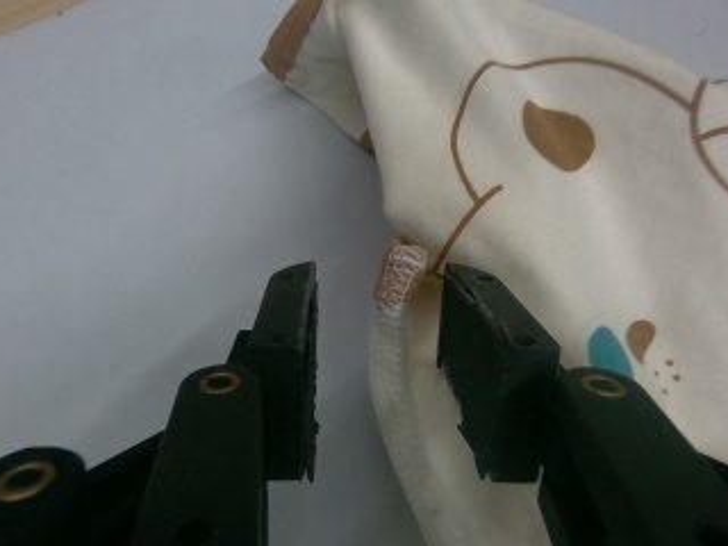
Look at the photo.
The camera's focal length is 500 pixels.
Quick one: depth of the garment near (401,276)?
9.2 cm
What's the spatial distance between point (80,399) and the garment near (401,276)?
10.1 cm
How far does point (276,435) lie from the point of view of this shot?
7.9 cm
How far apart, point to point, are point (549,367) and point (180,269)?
11.9 cm
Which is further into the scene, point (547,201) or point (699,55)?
point (699,55)
